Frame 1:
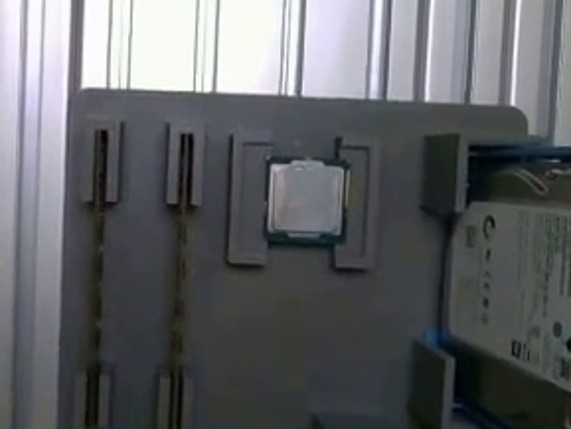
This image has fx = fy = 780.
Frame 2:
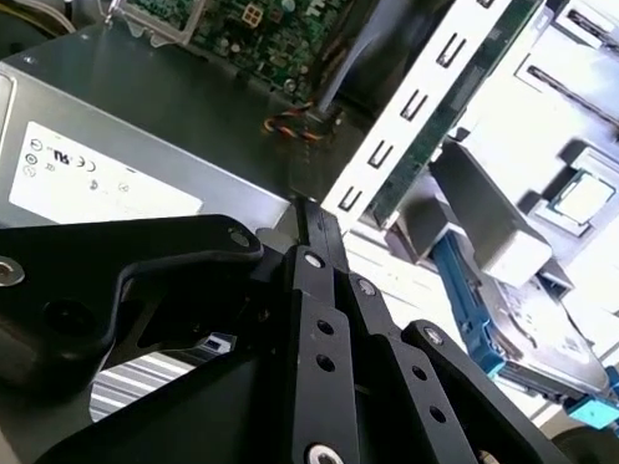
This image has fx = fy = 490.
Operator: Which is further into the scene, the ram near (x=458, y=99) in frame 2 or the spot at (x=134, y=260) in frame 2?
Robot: The ram near (x=458, y=99) in frame 2.
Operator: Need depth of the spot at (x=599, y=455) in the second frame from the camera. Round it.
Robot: 1.90m.
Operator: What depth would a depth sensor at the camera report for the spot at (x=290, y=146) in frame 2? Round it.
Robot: 0.28m.
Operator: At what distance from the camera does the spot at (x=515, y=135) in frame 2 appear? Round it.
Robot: 0.36m.
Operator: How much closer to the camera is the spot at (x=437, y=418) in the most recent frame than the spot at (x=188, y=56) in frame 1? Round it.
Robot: 0.27m.
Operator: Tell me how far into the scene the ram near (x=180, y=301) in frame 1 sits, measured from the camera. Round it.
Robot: 0.35m.
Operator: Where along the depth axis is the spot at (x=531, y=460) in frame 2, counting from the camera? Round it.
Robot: 0.09m.
